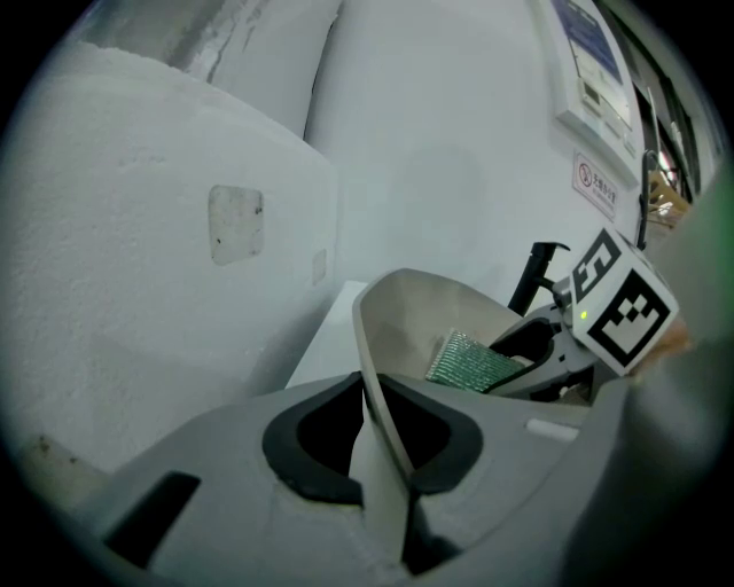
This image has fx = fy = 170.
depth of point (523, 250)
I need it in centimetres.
32 centimetres
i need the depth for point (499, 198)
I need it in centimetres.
29 centimetres
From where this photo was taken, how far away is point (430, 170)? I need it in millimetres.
292 millimetres
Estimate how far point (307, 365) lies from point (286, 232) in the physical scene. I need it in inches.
6 inches
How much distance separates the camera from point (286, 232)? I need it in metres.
0.18 metres
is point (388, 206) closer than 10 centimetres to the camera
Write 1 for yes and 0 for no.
0
